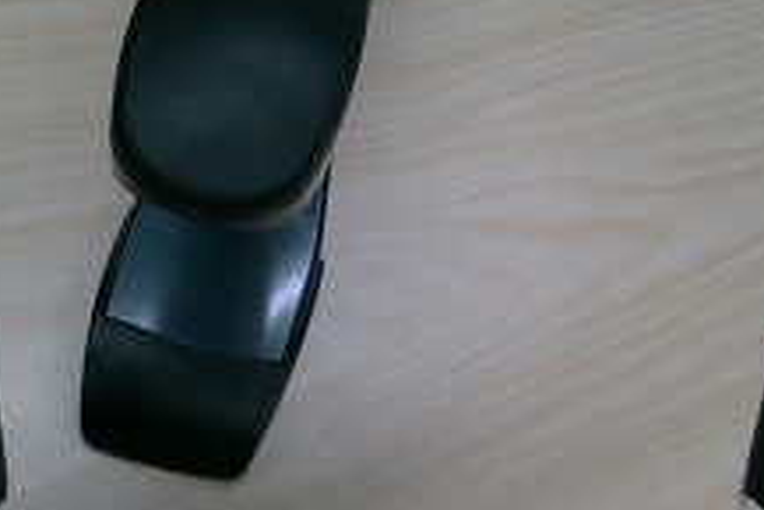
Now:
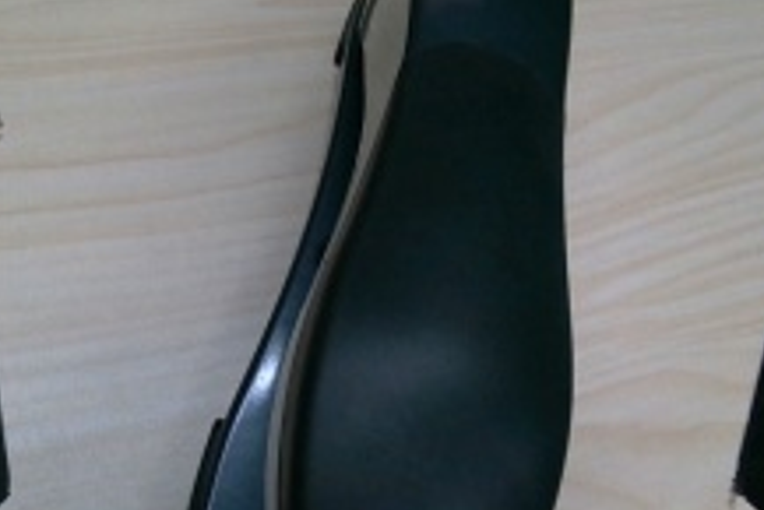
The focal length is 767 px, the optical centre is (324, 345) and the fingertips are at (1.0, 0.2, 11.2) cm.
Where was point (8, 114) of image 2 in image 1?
out of view
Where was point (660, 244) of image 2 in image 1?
[556, 69]
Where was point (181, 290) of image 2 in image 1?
[97, 106]
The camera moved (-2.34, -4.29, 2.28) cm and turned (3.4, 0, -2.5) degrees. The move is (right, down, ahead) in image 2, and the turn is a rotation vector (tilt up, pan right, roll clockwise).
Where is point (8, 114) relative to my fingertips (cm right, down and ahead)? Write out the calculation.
Match in image 1: out of view, so can't triangulate
Estimated depth ≈ 20.9 cm
Right of the camera = (x − centre x) × depth ÷ focal length = (8 − 324) × 20.9 ÷ 767 = -8.6 cm
Down from the camera = (y − centre y) × depth ÷ focal length = (114 − 345) × 20.9 ÷ 767 = -6.3 cm
From the fingertips = (right, down, depth) − fingertips = (-8.6, -6.3, 20.9) − (1.0, 0.2, 11.2) = (-9.6, -6.5, 9.7) cm
Between the fingers? no
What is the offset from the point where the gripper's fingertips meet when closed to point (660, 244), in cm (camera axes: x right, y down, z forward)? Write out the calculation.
Match in image 1: (556, 69)
Lens distortion: small
Without the rotation = (556, 69) rotated by (-3.4, 0, 2.5) degrees = (562, 129)
Parallax in y = 129 − 244 = -115 px
Pixels from centre = 129 − 345 = -216 px
Depth = (focal length × move down − pixels from centre × move ahead) ÷ parallax = (767 × (-4.29) − (-216) × 2.28) ÷ (-115) = (-3290.43 − (-492.48)) ÷ (-115) = -2797.95 ÷ (-115) = 24.3 cm
Right of the camera = (x − centre x) × depth ÷ focal length = (660 − 324) × 24.3 ÷ 767 = 10.6 cm
Down from the camera = (y − centre y) × depth ÷ focal length = (244 − 345) × 24.3 ÷ 767 = -3.2 cm
From the fingertips = (right, down, depth) − fingertips = (10.6, -3.2, 24.3) − (1.0, 0.2, 11.2) = (9.6, -3.4, 13.1) cm
Between the fingers? no
